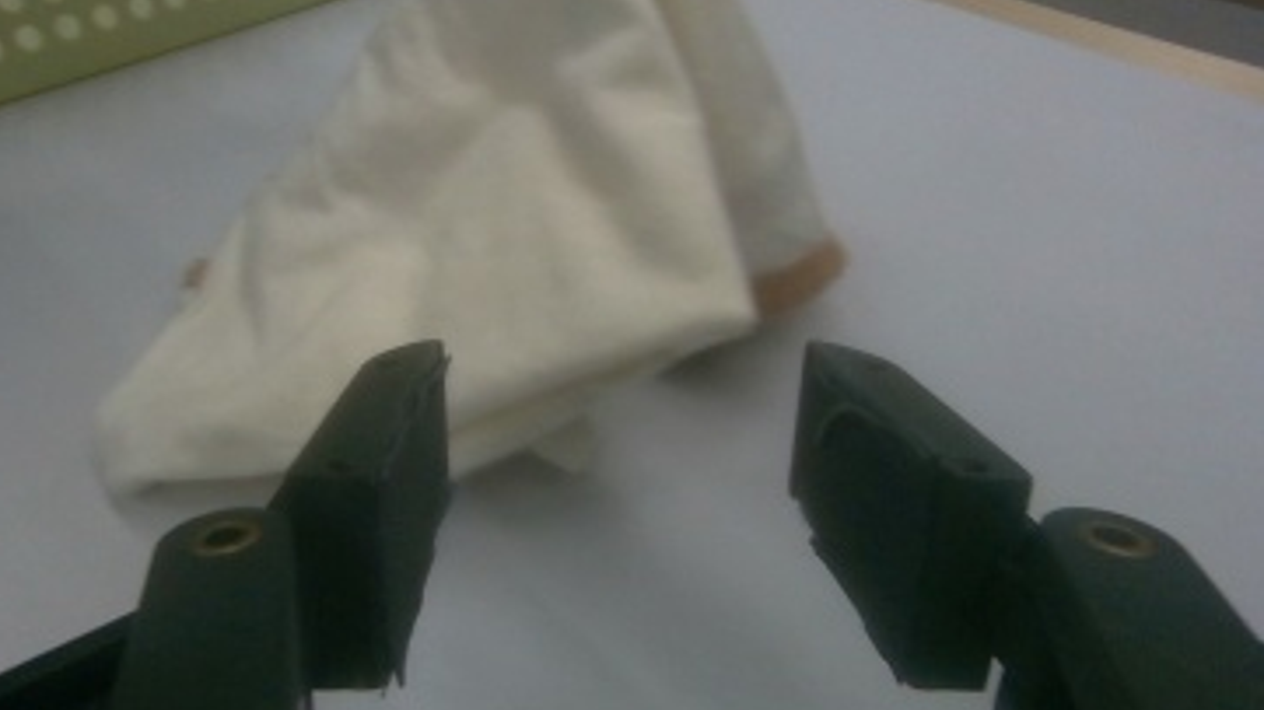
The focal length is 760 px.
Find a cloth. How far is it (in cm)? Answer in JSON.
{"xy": [537, 204], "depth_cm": 14.9}
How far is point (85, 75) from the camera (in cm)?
32.4
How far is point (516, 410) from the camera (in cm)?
14.4
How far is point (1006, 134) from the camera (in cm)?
29.2
